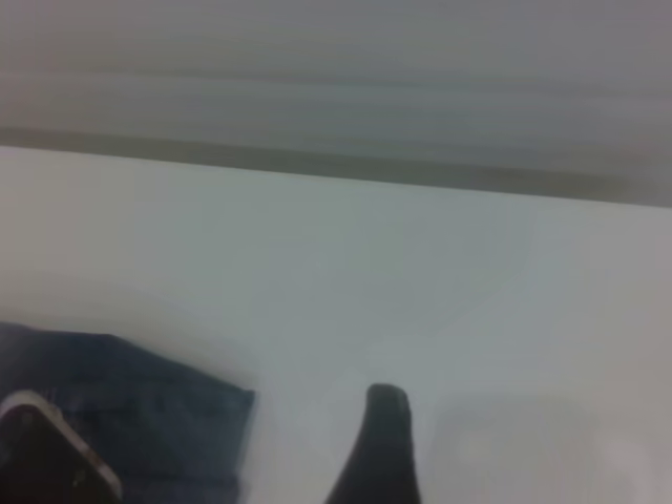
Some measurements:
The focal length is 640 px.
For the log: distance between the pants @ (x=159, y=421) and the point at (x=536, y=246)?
That's roughly 0.34 meters.
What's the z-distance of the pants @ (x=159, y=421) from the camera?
Maybe 0.49 meters.
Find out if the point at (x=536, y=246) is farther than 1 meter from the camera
no
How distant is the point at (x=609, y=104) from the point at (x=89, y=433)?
It comes to 0.51 meters.
